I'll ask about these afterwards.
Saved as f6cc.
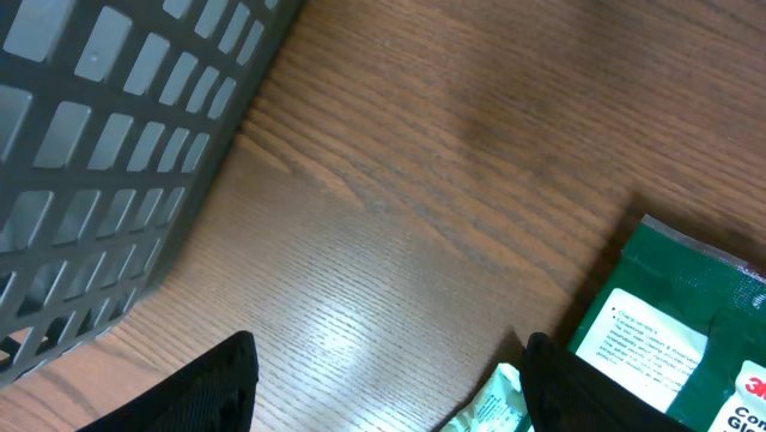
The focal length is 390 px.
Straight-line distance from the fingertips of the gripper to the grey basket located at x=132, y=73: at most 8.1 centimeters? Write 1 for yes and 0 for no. 0
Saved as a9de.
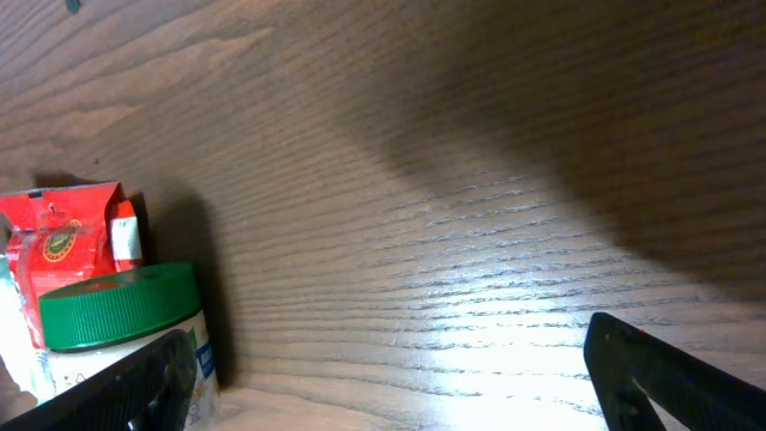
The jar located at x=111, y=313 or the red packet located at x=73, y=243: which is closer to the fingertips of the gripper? jar
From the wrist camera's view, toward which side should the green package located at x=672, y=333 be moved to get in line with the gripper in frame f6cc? left
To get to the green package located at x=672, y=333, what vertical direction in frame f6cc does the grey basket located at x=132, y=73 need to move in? down
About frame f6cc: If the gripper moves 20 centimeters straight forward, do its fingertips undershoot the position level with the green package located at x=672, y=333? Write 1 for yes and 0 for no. 0
